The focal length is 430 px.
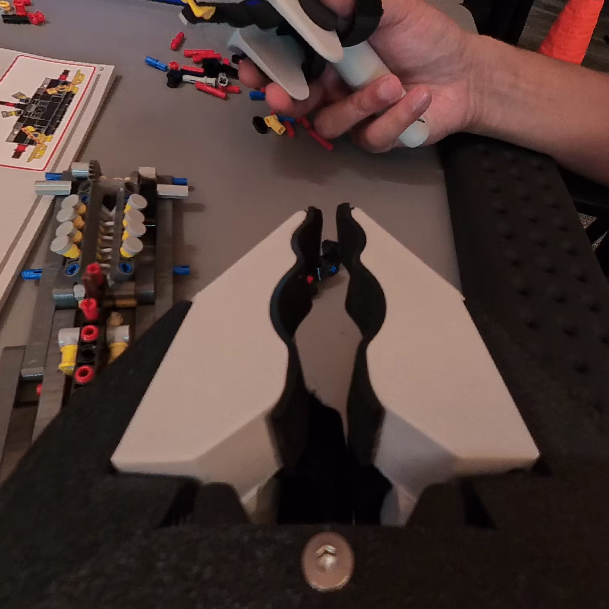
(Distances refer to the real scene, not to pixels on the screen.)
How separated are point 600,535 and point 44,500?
2.94 inches

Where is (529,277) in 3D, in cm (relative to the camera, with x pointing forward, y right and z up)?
(24.4, 13.5, 1.8)

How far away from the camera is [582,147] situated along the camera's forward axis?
0.32 meters

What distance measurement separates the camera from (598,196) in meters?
0.36

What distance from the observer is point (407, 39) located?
247 millimetres

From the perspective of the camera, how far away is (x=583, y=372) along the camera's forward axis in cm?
21.5

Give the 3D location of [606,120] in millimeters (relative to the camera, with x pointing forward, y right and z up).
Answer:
(307, 240, 146)

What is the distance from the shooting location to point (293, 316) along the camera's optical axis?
105mm

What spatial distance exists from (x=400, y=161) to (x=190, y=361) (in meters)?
0.28

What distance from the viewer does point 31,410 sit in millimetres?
176

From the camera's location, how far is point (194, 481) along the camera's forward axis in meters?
0.07

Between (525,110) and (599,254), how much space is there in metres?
0.24

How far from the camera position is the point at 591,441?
2.62 inches

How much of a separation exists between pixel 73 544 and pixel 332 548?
3.3 cm

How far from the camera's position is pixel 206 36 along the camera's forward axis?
35.0 cm

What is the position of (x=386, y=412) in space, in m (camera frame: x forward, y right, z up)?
(0.073, 0.014, -0.017)
